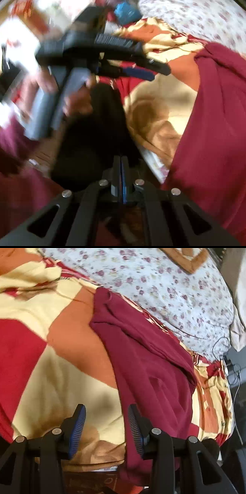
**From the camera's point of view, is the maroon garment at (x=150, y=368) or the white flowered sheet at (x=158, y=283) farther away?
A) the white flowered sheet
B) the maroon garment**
A

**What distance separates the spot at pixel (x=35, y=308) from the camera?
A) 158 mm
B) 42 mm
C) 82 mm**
A

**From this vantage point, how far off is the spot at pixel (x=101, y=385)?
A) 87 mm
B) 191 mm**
B

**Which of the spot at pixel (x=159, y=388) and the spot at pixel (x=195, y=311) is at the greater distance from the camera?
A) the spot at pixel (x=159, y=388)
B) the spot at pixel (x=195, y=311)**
B

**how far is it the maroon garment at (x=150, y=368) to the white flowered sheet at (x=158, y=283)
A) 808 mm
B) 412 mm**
B

